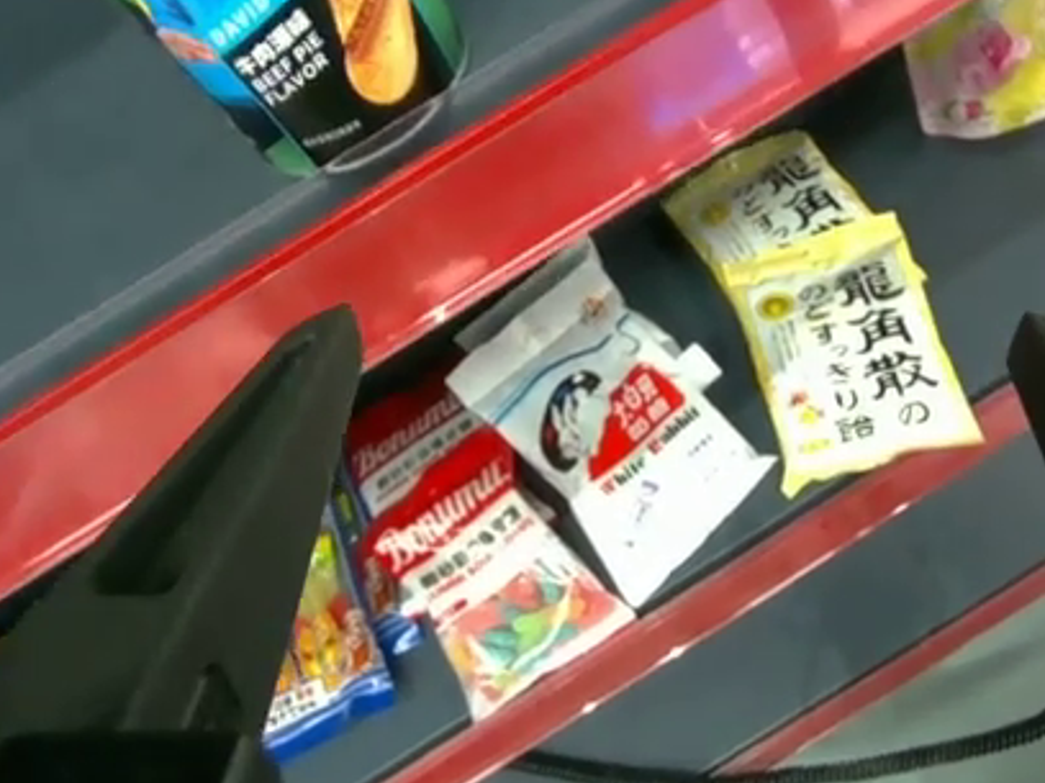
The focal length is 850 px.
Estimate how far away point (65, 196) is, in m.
0.257
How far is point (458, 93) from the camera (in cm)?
21.2
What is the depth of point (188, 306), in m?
0.215
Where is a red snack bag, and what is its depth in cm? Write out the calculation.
Position in the image: (489, 576)
Opposite edges: (419, 481), (555, 668)
Size in the image = sqrt((555 - 419)^2 + (668 - 481)^2) = 231 px
Real size ≈ 16.3 cm
Distance = focal length * real size / size in the image = 850 * 16.3 / 231 = 60.0 cm
